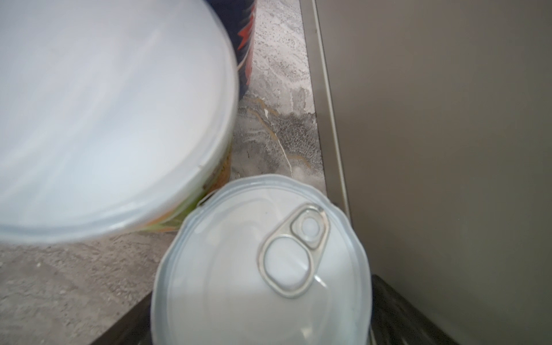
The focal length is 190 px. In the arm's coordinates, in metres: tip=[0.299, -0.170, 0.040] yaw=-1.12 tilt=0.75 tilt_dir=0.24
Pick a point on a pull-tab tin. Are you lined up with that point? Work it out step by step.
Pull-tab tin: at (262, 262)
Spot straight below the gripper: (268, 290)
Error right in the picture ≈ -0.008 m
Error up in the picture ≈ 0.015 m
Picture right, in the arm's axes = (cos(yaw), sin(yaw)) = (cos(-1.12), sin(-1.12)) = (0.436, -0.900)
Picture up, in the arm's axes = (-sin(yaw), cos(yaw)) = (0.900, 0.436)
Move = error right × picture right + error up × picture up = -0.008 × (0.436, -0.900) + 0.015 × (0.900, 0.436) = (0.010, 0.014) m
Target = tip + move = (0.299, -0.170) + (0.010, 0.014) = (0.309, -0.156) m
Length of the move = √(0.010² + 0.014²) = 0.017 m
Lined up (within 0.02 m)? 0.017 < 0.02, so yes
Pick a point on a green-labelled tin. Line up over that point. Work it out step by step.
Green-labelled tin: at (104, 119)
Spot straight below the gripper: (268, 290)
Error right in the picture ≈ -0.050 m
Error up in the picture ≈ 0.048 m
Picture right, in the arm's axes = (cos(yaw), sin(yaw)) = (cos(-1.12), sin(-1.12)) = (0.436, -0.900)
Picture up, in the arm's axes = (-sin(yaw), cos(yaw)) = (0.900, 0.436)
Move = error right × picture right + error up × picture up = -0.050 × (0.436, -0.900) + 0.048 × (0.900, 0.436) = (0.021, 0.066) m
Target = tip + move = (0.299, -0.170) + (0.021, 0.066) = (0.320, -0.104) m
Length of the move = √(0.021² + 0.066²) = 0.069 m
Lined up already (within 0.02 m)? 0.069 ≥ 0.02, so no
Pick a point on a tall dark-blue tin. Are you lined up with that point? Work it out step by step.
Tall dark-blue tin: at (246, 44)
Spot straight below the gripper: (268, 290)
Error right in the picture ≈ -0.016 m
Error up in the picture ≈ 0.114 m
Picture right, in the arm's axes = (cos(yaw), sin(yaw)) = (cos(-1.12), sin(-1.12)) = (0.436, -0.900)
Picture up, in the arm's axes = (-sin(yaw), cos(yaw)) = (0.900, 0.436)
Move = error right × picture right + error up × picture up = -0.016 × (0.436, -0.900) + 0.114 × (0.900, 0.436) = (0.096, 0.064) m
Target = tip + move = (0.299, -0.170) + (0.096, 0.064) = (0.395, -0.106) m
Length of the move = √(0.096² + 0.064²) = 0.115 m
Lined up (within 0.02 m)? 0.115 ≥ 0.02, so no
